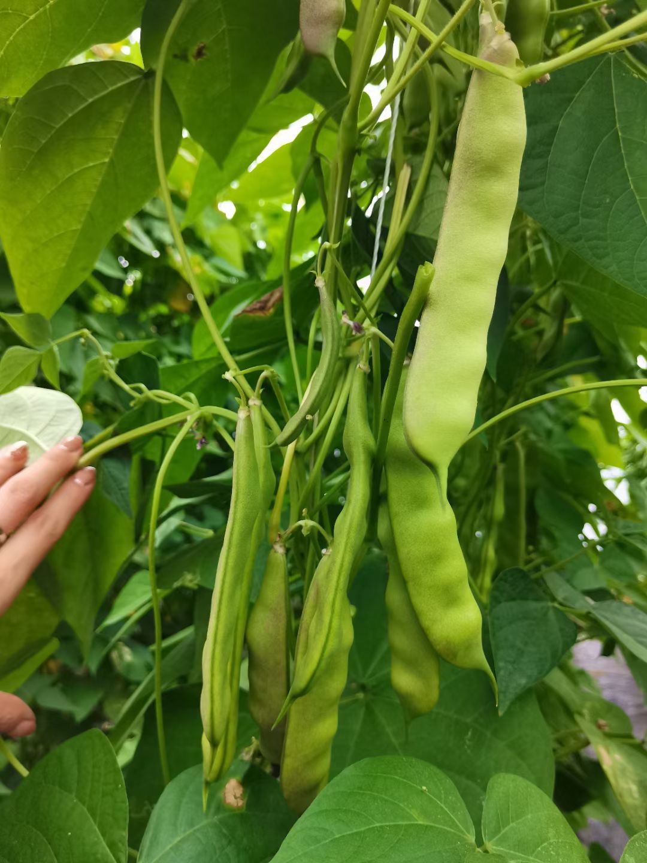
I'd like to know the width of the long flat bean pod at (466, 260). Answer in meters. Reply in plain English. The estimated width of the long flat bean pod at (466, 260) is 0.029m.
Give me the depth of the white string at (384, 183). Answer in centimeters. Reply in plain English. The z-distance from the camera to the white string at (384, 183) is 45.8cm.
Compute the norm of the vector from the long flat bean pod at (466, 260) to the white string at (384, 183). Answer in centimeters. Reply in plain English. The direct distance between the long flat bean pod at (466, 260) and the white string at (384, 183) works out to 9.9cm.
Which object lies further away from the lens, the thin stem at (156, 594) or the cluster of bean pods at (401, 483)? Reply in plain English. In this photo, of the thin stem at (156, 594) and the cluster of bean pods at (401, 483), the more distant one is the thin stem.
